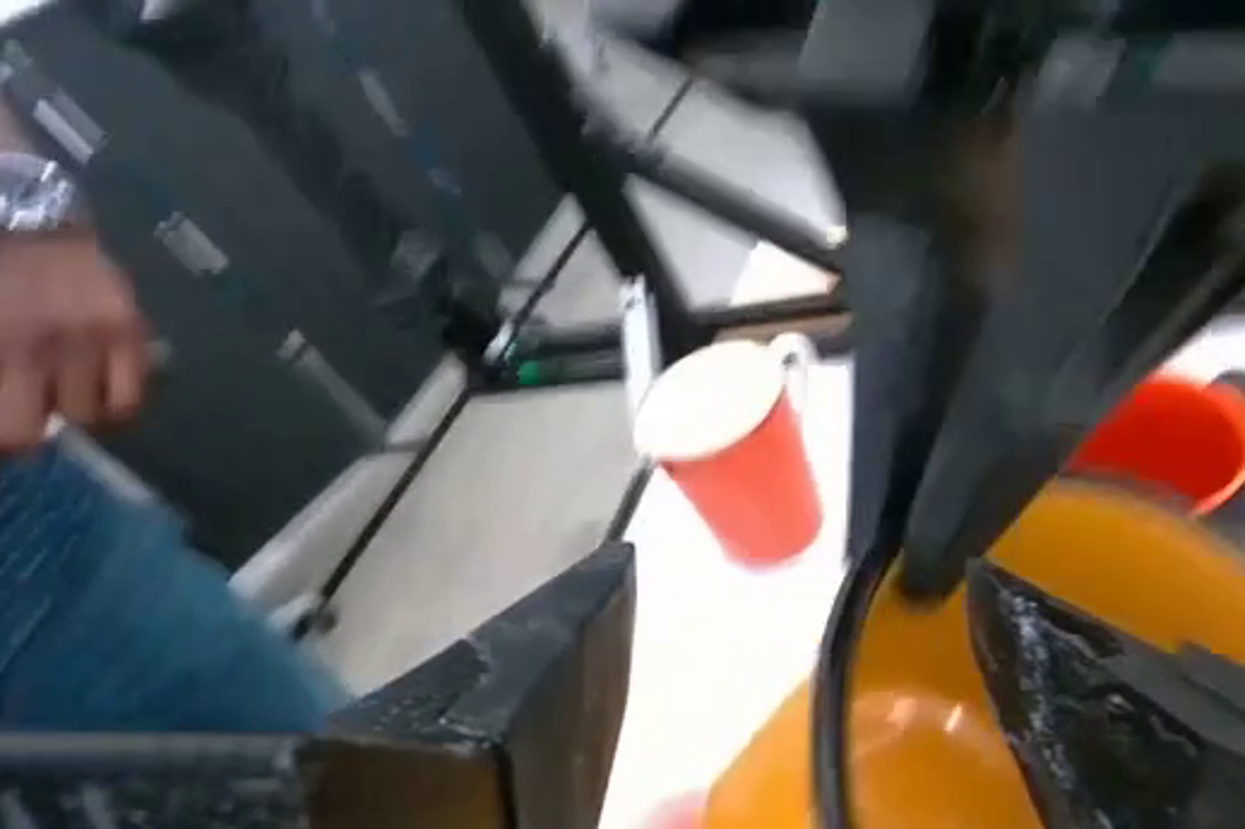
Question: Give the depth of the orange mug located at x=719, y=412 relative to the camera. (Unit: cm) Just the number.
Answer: 44.8

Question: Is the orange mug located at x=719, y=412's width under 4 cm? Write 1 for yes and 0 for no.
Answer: 0

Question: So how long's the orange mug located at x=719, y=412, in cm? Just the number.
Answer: 13.8

